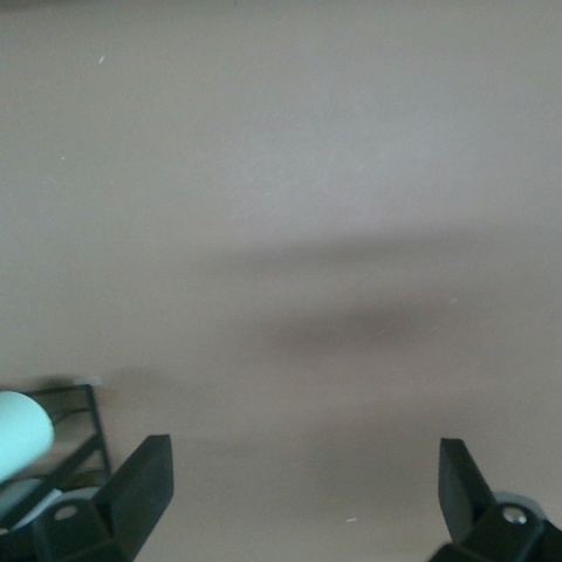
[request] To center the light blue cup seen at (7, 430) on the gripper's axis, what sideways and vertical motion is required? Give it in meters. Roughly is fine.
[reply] Move the gripper 0.29 m to the left and 0.10 m down.
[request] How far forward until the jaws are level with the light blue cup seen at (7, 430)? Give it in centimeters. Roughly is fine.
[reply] 24 cm forward.
